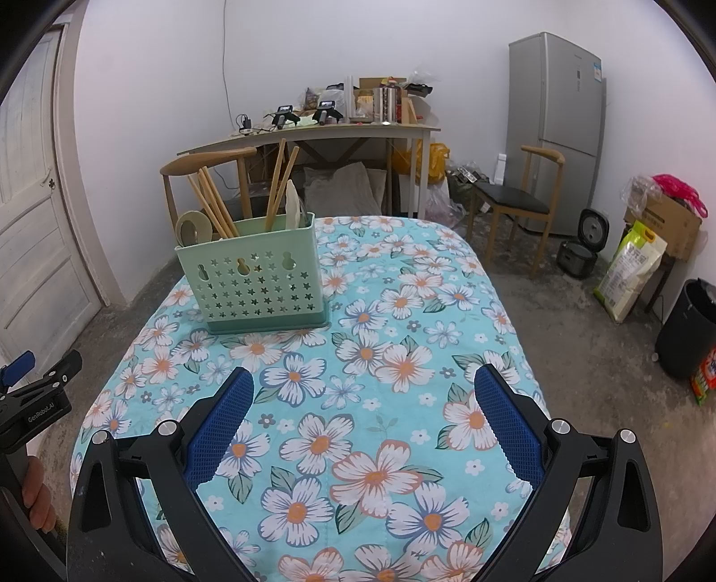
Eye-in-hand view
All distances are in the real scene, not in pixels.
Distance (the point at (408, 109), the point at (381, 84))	0.79 metres
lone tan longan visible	false
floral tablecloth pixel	(381, 358)
